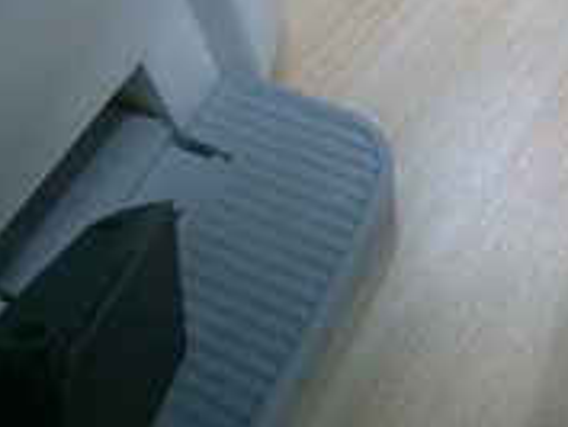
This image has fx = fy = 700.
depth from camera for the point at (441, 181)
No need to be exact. Close to 12 cm.
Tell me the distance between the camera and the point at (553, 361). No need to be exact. Its depth is about 10 cm.
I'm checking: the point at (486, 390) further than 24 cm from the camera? no
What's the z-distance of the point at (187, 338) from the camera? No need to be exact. Approximately 11 cm.
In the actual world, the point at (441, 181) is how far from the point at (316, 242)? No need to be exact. 3 cm or so.
